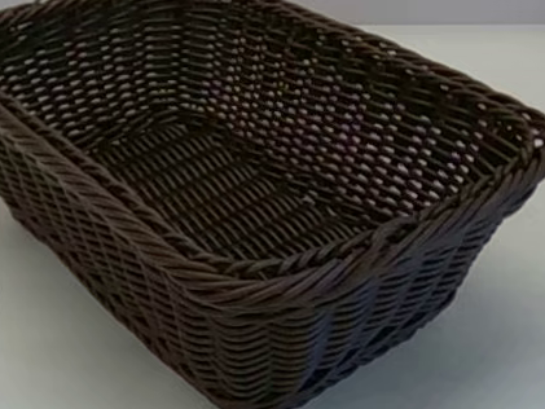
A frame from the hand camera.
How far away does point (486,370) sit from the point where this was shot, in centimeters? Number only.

38.7

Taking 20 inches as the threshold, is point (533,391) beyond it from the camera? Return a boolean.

false

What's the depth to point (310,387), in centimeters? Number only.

35.8

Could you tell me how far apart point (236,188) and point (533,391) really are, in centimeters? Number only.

20.8

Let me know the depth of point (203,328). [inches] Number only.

12.8

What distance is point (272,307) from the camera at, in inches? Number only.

11.7

